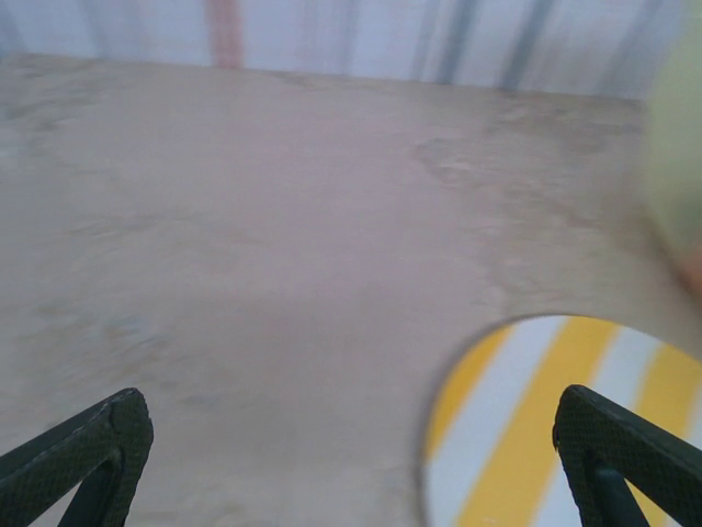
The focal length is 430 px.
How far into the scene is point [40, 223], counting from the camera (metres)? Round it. 0.34 m.
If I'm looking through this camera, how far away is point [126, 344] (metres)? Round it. It's about 0.28 m away.
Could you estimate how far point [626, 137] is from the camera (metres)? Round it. I'd estimate 0.51 m.
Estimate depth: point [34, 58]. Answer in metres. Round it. It's roughly 0.47 m from the lens.
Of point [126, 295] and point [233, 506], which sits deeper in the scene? Farther: point [126, 295]
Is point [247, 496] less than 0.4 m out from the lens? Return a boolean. true
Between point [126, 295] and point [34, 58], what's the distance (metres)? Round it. 0.36 m or so.
